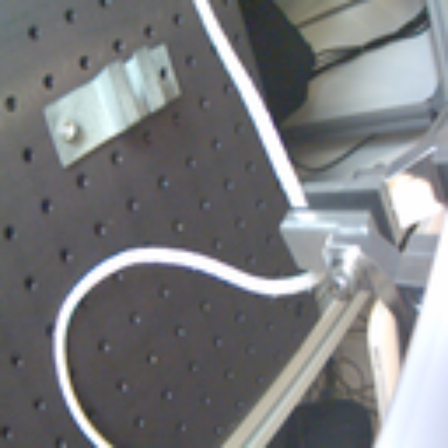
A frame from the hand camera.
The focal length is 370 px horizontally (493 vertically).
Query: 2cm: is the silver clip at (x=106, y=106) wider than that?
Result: yes
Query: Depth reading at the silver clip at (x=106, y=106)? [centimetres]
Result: about 21.5cm
